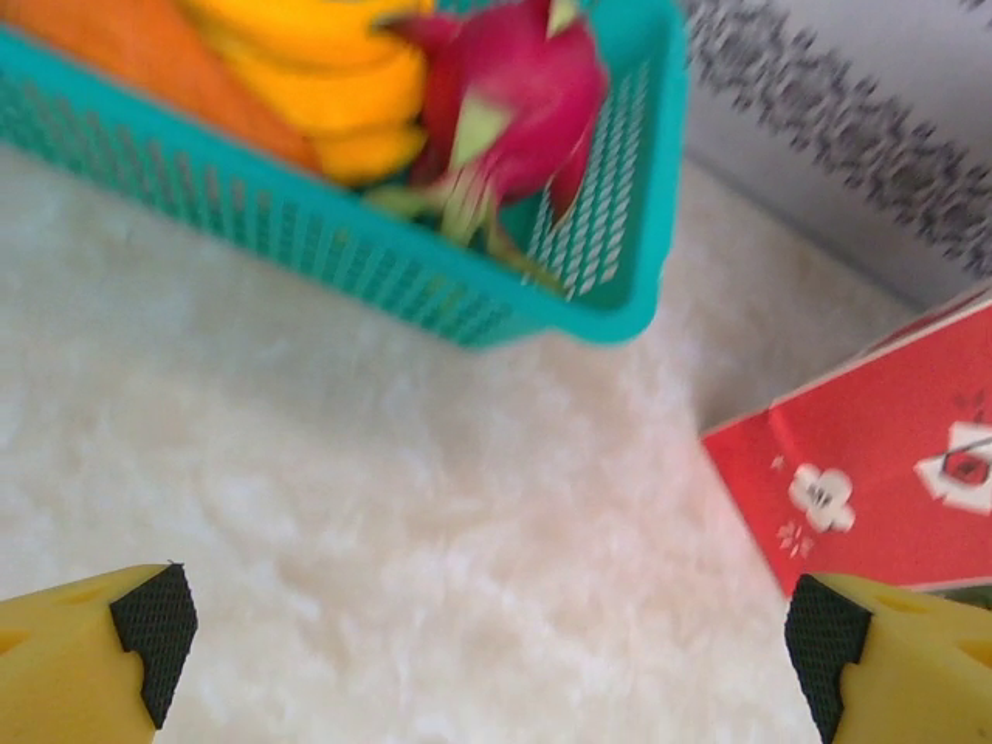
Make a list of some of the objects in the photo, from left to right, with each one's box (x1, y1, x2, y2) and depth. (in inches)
- teal plastic basket: [0, 0, 687, 349], 11.1 in
- orange carrot: [0, 0, 319, 172], 8.9 in
- yellow banana bunch: [180, 0, 432, 186], 12.3 in
- pink dragon fruit: [367, 0, 609, 290], 11.3 in
- red box: [704, 285, 992, 595], 11.4 in

